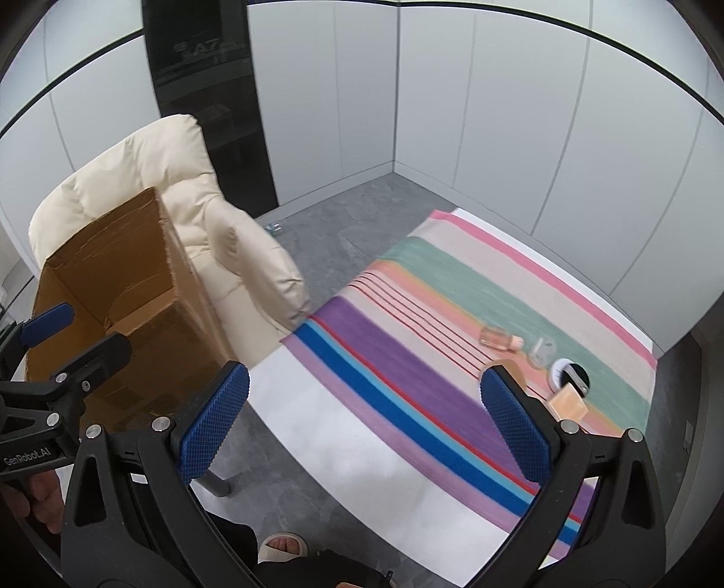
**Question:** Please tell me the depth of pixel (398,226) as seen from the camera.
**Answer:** The camera is 1.320 metres from pixel (398,226).

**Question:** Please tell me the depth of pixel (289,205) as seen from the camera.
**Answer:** The camera is 1.339 metres from pixel (289,205).

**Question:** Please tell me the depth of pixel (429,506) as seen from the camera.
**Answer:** The camera is 0.244 metres from pixel (429,506).

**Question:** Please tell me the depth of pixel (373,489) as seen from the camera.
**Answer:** The camera is 0.262 metres from pixel (373,489).

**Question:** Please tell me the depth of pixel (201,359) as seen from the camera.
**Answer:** The camera is 0.275 metres from pixel (201,359).

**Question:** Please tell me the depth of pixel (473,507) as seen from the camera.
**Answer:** The camera is 0.236 metres from pixel (473,507).

